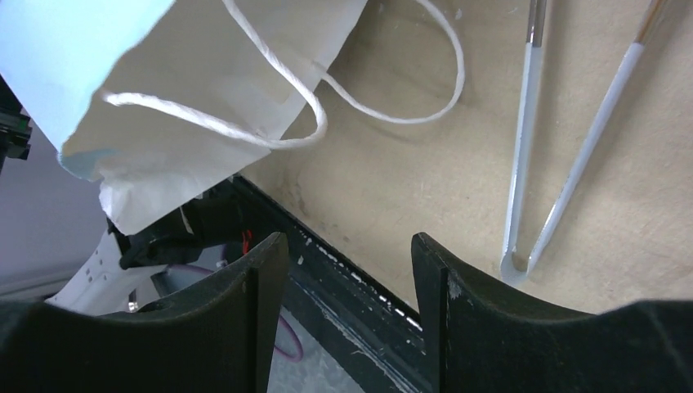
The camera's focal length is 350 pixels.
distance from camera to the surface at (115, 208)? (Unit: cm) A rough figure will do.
21 centimeters.
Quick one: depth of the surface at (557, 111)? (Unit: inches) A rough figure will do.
8 inches.
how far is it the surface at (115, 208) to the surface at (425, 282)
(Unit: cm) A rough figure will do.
19 centimeters.
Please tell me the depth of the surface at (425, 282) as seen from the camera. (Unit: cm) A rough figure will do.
12 centimeters.
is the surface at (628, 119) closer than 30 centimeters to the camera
Yes.
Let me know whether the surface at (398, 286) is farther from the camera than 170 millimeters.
Yes.
